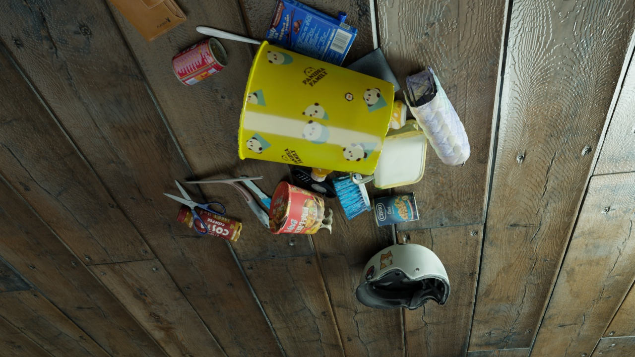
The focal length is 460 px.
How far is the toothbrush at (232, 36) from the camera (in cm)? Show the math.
Edges: (196, 28), (261, 44)
True size across the view ≈ 13.1 cm
Apparent size = √((261 − 196)² + (44 − 28)²) = 67 px
Depth = focal length × true size ÷ apparent size = 460 × 13.1 ÷ 67 = 89.9 cm
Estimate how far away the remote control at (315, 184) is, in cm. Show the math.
Edges: (293, 168), (336, 196)
True size across the view ≈ 13.0 cm
Apparent size = √((336 − 293)² + (196 − 168)²) = 51 px
Depth = focal length × true size ÷ apparent size = 460 × 13.0 ÷ 51 = 117.3 cm
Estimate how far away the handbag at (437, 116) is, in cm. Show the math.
Edges: (413, 74), (462, 165)
True size across the view ≈ 21.7 cm
Apparent size = √((462 − 413)² + (165 − 74)²) = 103 px
Depth = focal length × true size ÷ apparent size = 460 × 21.7 ÷ 103 = 96.9 cm
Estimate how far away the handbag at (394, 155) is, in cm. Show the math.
Edges: (412, 119), (359, 183)
True size across the view ≈ 19.4 cm
Apparent size = √((412 − 359)² + (183 − 119)²) = 83 px
Depth = focal length × true size ÷ apparent size = 460 × 19.4 ÷ 83 = 107.5 cm
